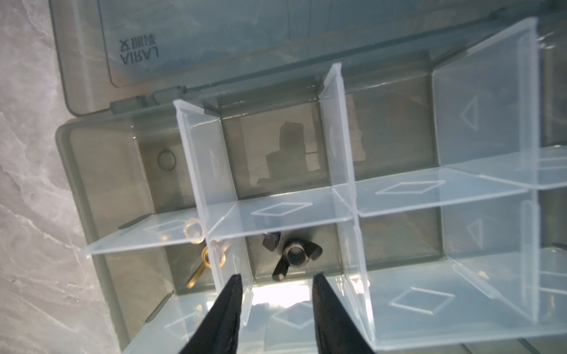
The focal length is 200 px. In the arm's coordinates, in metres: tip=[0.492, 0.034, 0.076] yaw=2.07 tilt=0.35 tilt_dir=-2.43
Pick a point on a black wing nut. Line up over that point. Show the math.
Black wing nut: pixel (294, 256)
Where the gripper would land: (285, 233)
Offset right in the picture ≈ 0.008 m
Offset up in the picture ≈ -0.013 m
Picture right, in the arm's axes = (cos(yaw), sin(yaw)) = (cos(2.07), sin(2.07)) = (-0.479, 0.878)
Picture up, in the arm's axes = (-sin(yaw), cos(yaw)) = (-0.878, -0.479)
Move = offset right × picture right + offset up × picture up = 0.008 × (-0.479, 0.878) + (-0.013) × (-0.878, -0.479) = (0.008, 0.013) m
Target = tip + move = (0.492, 0.034) + (0.008, 0.013) = (0.500, 0.047) m
Distance to move = √(0.008² + 0.013²) = 0.015 m
Lined up already (within 0.02 m)? 0.015 < 0.02, so yes
